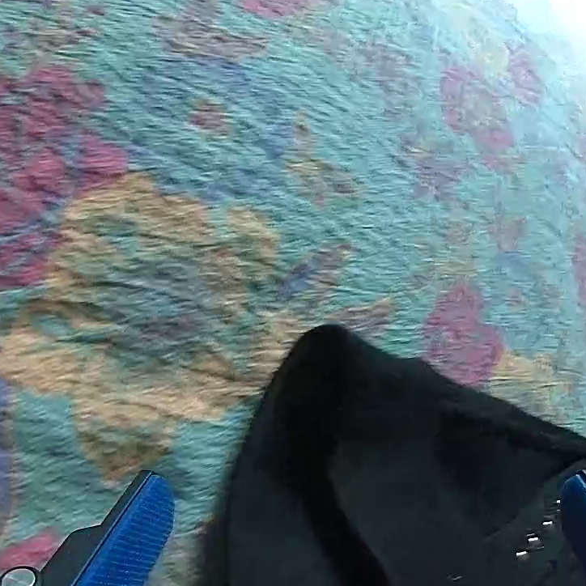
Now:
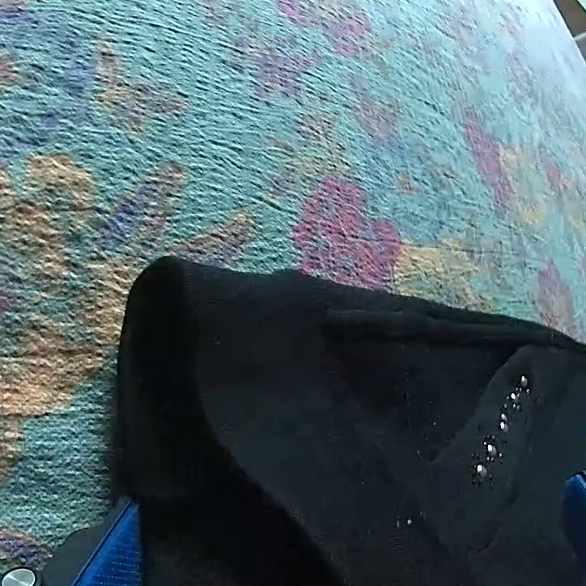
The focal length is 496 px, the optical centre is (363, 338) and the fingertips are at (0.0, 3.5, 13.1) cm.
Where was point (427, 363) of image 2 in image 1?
[502, 457]
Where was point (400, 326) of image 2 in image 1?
[488, 423]
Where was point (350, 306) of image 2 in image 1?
[455, 398]
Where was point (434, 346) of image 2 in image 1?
[510, 445]
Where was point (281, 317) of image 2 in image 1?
[405, 397]
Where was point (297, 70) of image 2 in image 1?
[449, 177]
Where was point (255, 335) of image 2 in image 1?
[389, 407]
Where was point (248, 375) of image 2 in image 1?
[377, 438]
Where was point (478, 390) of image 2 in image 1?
[535, 489]
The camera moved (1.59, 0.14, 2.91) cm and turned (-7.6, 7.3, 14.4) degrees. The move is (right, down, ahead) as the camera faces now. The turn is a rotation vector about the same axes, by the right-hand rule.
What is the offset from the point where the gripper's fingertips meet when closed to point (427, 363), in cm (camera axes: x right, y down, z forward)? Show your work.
Match in image 1: (502, 457)
Lens distortion: too large to triangulate
Estimated depth ≈ 18.1 cm
Right of the camera = (x - centre x) · depth / focal length = (427 - 363) · 18.1 / 496 = 2.3 cm
Down from the camera = (y - centre y) · depth / focal length = (363 - 338) · 18.1 / 496 = 0.9 cm
Offset = (right, down, depth) - fingertips = (2.3, 0.9, 18.1) - (0.0, 3.5, 13.1) = (2.3, -2.6, 5.0) cm
Between the fingers? no
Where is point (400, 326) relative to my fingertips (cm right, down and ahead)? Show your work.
Match in image 1: (488, 423)
Lens distortion: too large to triangulate
Estimated depth ≈ 17.0 cm
Right of the camera = (x - centre x) · depth / focal length = (400 - 363) · 17.0 / 496 = 1.3 cm
Down from the camera = (y - centre y) · depth / focal length = (326 - 338) · 17.0 / 496 = -0.4 cm
Offset = (right, down, depth) - fingertips = (1.3, -0.4, 17.0) - (0.0, 3.5, 13.1) = (1.3, -3.9, 3.9) cm
Between the fingers? no
